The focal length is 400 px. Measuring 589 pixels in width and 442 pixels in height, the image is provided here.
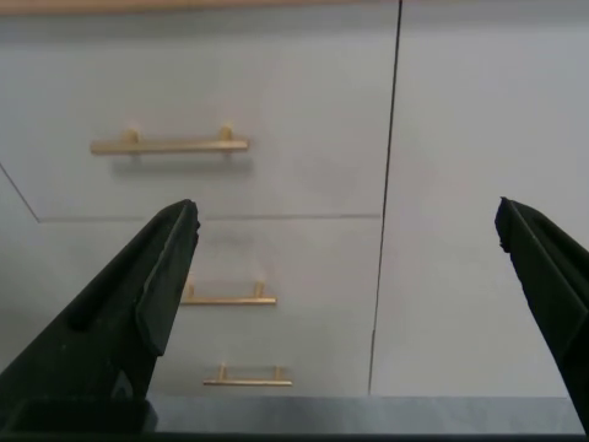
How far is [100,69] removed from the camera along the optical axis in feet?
1.111

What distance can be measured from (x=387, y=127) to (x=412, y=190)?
80 mm

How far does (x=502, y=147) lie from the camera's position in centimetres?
35.5

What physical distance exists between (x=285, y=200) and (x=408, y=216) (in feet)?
0.435

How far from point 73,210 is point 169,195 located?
0.390ft

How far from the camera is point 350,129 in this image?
0.358 m

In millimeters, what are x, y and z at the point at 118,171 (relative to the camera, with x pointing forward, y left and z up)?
(413, 177, 50)

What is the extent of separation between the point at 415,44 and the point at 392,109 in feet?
0.188

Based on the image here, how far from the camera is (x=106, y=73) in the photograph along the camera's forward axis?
13.42 inches

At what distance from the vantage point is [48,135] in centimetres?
38.9

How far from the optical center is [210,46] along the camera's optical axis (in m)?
0.316

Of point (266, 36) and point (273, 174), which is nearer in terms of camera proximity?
point (266, 36)

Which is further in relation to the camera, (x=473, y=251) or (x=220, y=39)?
(x=473, y=251)

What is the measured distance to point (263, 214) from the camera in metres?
0.437

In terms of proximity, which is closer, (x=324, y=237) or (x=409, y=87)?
(x=409, y=87)

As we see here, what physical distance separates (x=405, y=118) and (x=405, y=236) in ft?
0.488

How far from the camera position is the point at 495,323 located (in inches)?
21.76

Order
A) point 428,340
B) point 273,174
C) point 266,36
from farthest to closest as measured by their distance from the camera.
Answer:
point 428,340
point 273,174
point 266,36

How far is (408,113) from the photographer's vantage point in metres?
0.341

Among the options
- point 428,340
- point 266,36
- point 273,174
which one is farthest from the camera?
point 428,340

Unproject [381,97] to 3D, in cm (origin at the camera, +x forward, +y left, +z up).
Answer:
(33.4, -7.3, 10.4)

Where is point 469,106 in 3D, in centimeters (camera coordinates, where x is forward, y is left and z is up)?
(33.1, -14.9, 9.8)

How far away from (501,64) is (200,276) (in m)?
0.407
